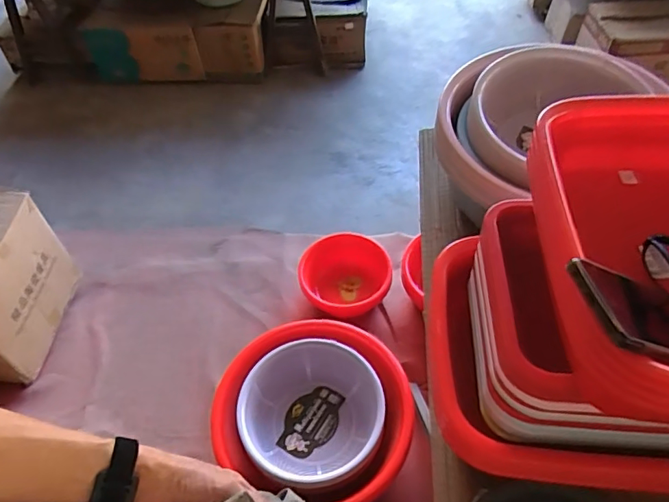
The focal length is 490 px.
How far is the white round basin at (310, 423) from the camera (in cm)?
125.0
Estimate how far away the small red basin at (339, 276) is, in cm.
164.6
